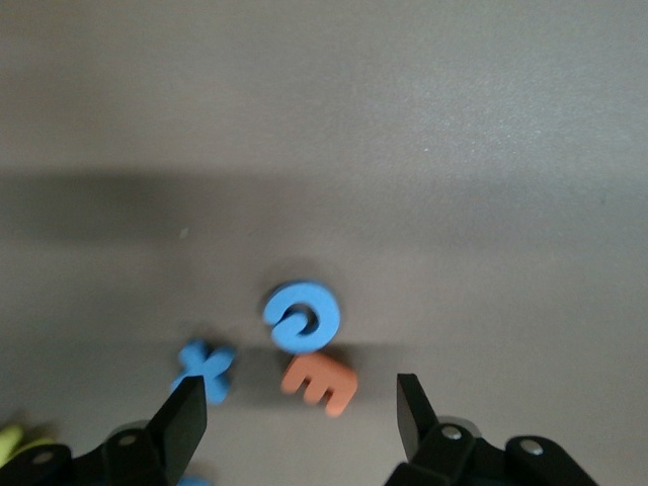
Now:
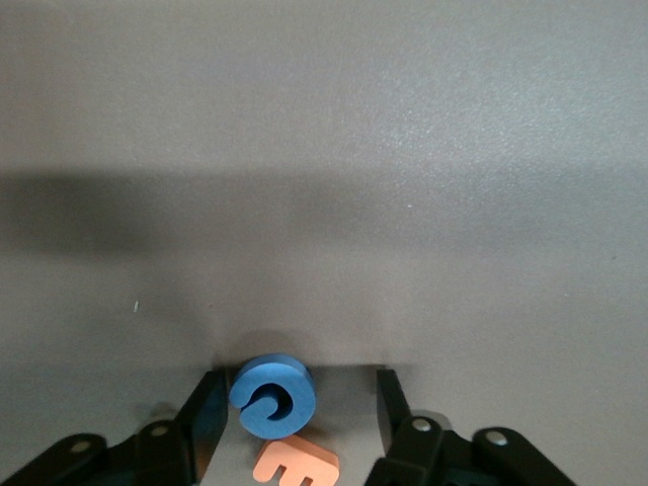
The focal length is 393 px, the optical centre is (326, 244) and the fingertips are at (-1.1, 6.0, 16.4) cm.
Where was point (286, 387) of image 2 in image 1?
[315, 307]
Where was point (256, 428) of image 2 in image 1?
[285, 344]
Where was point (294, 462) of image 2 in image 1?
[318, 374]
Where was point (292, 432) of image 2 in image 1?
[317, 348]
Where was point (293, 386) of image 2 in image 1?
[320, 306]
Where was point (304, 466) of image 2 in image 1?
[327, 378]
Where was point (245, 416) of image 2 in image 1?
[276, 333]
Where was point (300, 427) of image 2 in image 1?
[324, 343]
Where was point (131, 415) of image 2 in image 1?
[173, 333]
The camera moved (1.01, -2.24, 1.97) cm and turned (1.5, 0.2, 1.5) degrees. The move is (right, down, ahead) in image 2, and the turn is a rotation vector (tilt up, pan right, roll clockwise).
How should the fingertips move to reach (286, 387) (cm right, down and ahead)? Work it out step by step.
Match in image 1: (315, 307)
Lens distortion: small
With the camera's turn undone = (315, 307) rotated by (-1.5, -0.2, -1.5) degrees = (315, 318)
Disparity in y = 318 - 387 = -69 px
Pixels from centre = 318 - 244 = 74 px
Depth = (focal length * move down - pixels from centre * move ahead) / disparity = (393 * (-2.24) - 74 * 1.97) / (-69) = (-880.32 - 145.78) / (-69) = -1026.1 / (-69) = 14.9 cm
Right of the camera = (x - centre x) * depth / focal length = (286 - 326) * 14.9 / 393 = -1.5 cm
Down from the camera = (y - centre y) * depth / focal length = (387 - 244) * 14.9 / 393 = 5.4 cm
Offset = (right, down, depth) - fingertips = (-1.5, 5.4, 14.9) - (-1.1, 6.0, 16.4) = (-0.4, -0.6, -1.5) cm
If I closed now, would that point be between the fingertips? yes
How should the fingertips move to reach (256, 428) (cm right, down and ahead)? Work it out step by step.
Match in image 1: (285, 344)
Lens distortion: small
With the camera's turn undone = (285, 344) rotated by (-1.5, -0.2, -1.5) degrees = (286, 356)
Disparity in y = 356 - 428 = -72 px
Pixels from centre = 356 - 244 = 112 px
Depth = (focal length * move down - pixels from centre * move ahead) / disparity = (393 * (-2.24) - 112 * 1.97) / (-72) = (-880.32 - 220.64) / (-72) = -1100.96 / (-72) = 15.3 cm
Right of the camera = (x - centre x) * depth / focal length = (256 - 326) * 15.3 / 393 = -2.7 cm
Down from the camera = (y - centre y) * depth / focal length = (428 - 244) * 15.3 / 393 = 7.2 cm
Offset = (right, down, depth) - fingertips = (-2.7, 7.2, 15.3) - (-1.1, 6.0, 16.4) = (-1.6, 1.2, -1.1) cm
If I closed now, would that point be between the fingertips? maybe
